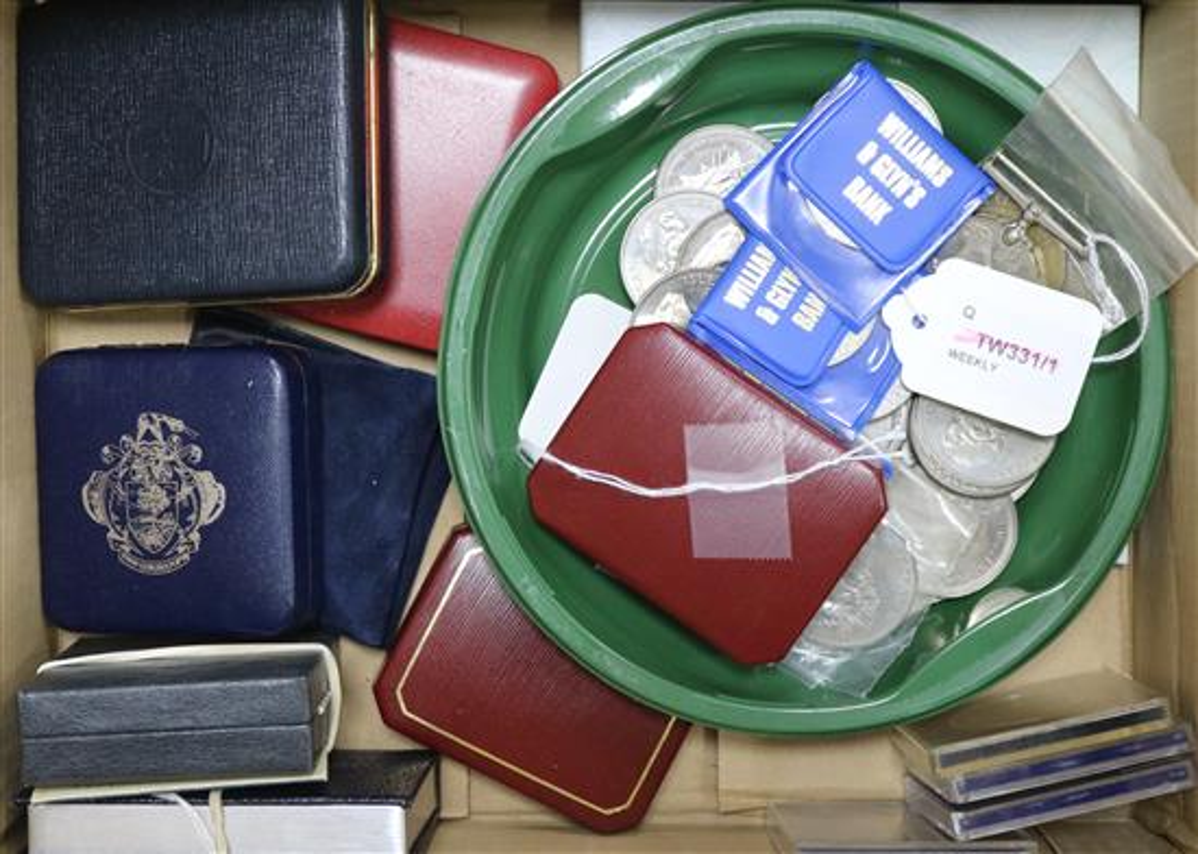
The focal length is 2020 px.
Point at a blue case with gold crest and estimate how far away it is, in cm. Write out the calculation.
Location: (177, 491)
Endpoints: (125, 347), (234, 635)
Apparent size = √((234 - 125)² + (635 - 347)²) = 308 px
Real size ≈ 8.1 cm
Distance = focal length · real size / apparent size = 2020 · 8.1 / 308 = 53.1 cm
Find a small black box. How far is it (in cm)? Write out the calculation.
Location: (175, 715)
Endpoints: (18, 724), (329, 706)
Apparent size = √((329 - 18)² + (724 - 706)²) = 312 px
Real size ≈ 7.9 cm
Distance = focal length · real size / apparent size = 2020 · 7.9 / 312 = 51.1 cm
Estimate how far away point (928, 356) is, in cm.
51.0
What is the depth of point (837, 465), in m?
0.50
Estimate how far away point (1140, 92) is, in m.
0.54
